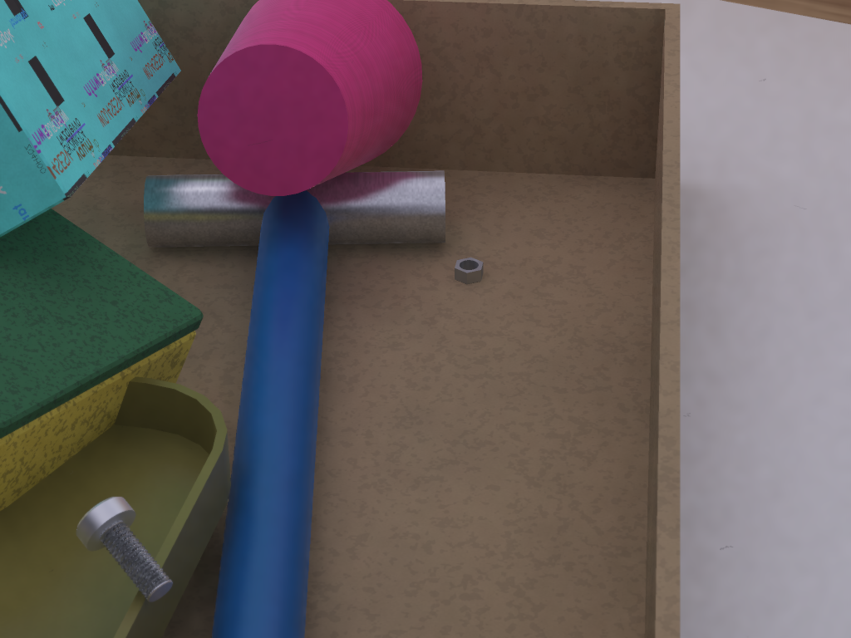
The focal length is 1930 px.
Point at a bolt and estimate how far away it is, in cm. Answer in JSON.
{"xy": [123, 545], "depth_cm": 48.7}
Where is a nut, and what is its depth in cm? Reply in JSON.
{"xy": [469, 271], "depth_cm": 69.2}
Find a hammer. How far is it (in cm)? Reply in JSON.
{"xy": [282, 359], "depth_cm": 60.9}
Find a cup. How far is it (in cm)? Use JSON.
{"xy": [309, 92], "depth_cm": 64.8}
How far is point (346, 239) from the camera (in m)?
0.710
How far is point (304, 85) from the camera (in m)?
0.647
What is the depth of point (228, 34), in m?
0.747
